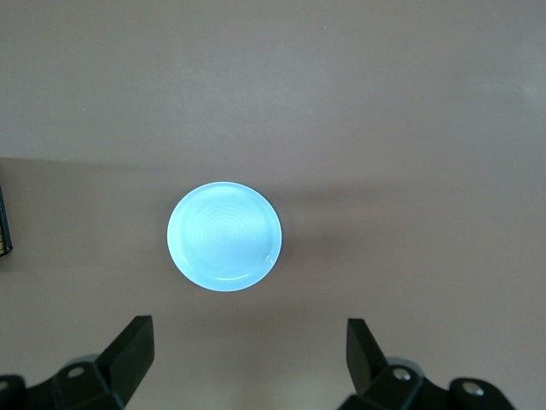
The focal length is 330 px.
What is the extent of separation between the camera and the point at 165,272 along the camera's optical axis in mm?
566

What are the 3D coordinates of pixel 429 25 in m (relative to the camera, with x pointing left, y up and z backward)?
(-0.237, 0.278, -0.502)

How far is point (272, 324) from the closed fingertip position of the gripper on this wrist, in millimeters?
454

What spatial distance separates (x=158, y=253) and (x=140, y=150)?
0.172m

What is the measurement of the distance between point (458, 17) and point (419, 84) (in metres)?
0.113

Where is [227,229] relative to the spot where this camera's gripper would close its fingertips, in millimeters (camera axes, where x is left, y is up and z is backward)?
(69, 21, -388)

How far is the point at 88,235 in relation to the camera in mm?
547

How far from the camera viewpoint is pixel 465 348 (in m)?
0.615

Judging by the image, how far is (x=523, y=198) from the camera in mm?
562

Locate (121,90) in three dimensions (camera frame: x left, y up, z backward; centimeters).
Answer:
(23.7, 17.8, -50.5)

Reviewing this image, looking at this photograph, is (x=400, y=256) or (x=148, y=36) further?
(x=400, y=256)

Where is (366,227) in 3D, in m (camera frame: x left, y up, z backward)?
(-0.155, -0.036, -0.562)

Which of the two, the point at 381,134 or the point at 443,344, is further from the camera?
the point at 443,344

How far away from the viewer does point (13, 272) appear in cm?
55.5

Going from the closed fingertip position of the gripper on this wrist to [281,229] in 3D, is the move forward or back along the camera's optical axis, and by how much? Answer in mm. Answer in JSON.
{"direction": "forward", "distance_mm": 393}

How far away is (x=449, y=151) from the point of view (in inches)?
21.32

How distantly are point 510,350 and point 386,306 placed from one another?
263 mm

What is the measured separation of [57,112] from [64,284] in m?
0.287

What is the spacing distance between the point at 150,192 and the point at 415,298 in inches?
19.56

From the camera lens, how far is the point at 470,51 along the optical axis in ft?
1.680

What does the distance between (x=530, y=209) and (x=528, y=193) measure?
0.030 m

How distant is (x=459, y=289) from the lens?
0.591 meters

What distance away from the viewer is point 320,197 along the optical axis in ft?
1.802

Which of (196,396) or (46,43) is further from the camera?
(196,396)

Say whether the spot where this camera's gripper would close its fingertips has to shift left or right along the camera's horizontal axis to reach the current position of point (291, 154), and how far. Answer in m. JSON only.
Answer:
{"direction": "right", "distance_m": 0.037}
